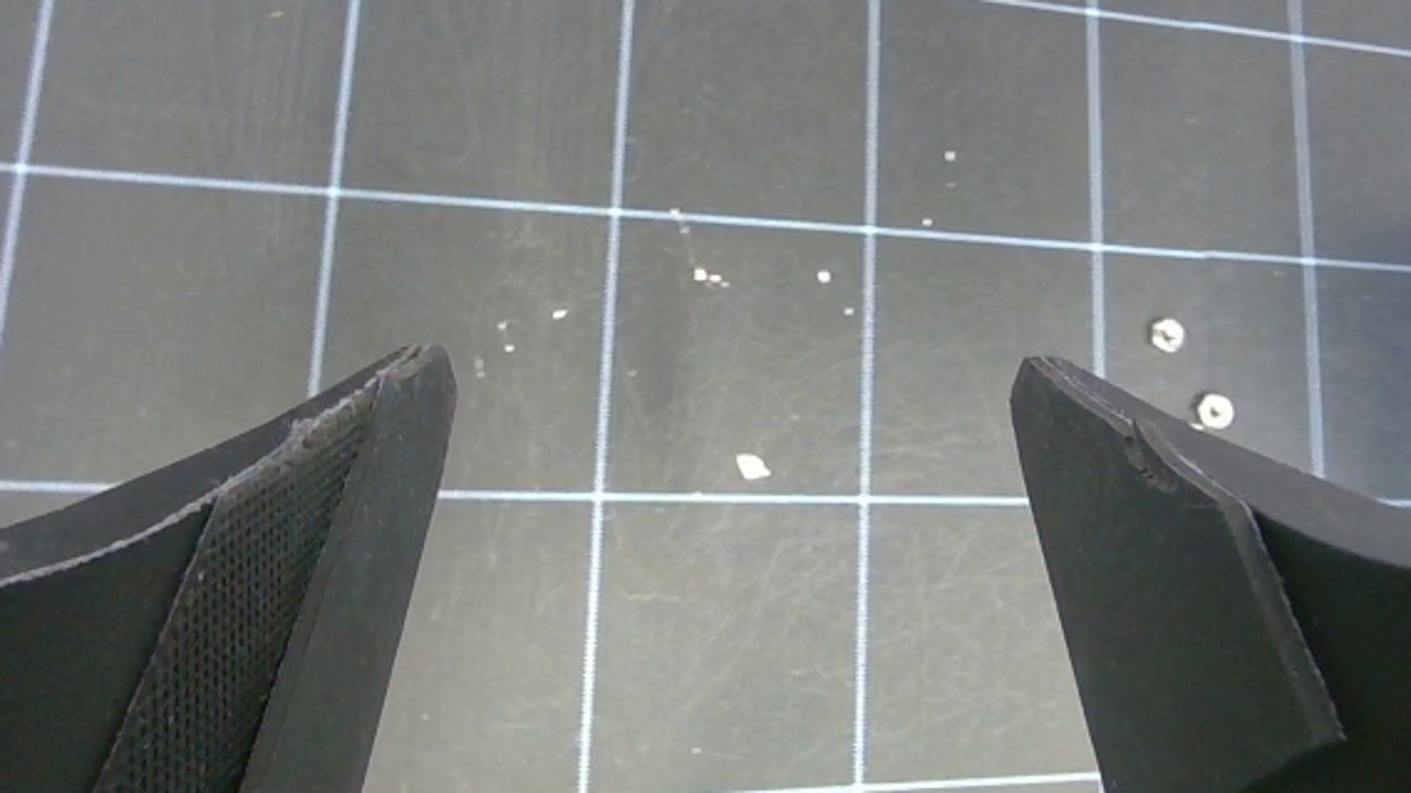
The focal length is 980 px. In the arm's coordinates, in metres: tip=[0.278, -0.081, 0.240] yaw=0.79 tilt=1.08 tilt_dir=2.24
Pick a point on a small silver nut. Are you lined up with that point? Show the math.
Small silver nut: pixel (1216, 412)
Spot straight below the gripper: (612, 413)
Gap right in the picture ≈ 0.260 m
Gap up in the picture ≈ 0.000 m
Picture right, in the arm's axes = (cos(yaw), sin(yaw)) = (cos(0.79), sin(0.79)) = (0.704, 0.710)
Picture up, in the arm's axes = (-sin(yaw), cos(yaw)) = (-0.710, 0.704)
Move = gap right × picture right + gap up × picture up = 0.260 × (0.704, 0.710) + 0.000 × (-0.710, 0.704) = (0.183, 0.185) m
Target = tip + move = (0.278, -0.081) + (0.183, 0.185) = (0.461, 0.104) m
Length of the move = √(0.183² + 0.185²) = 0.260 m
Lined up (within 0.02 m)? 0.260 ≥ 0.02, so no
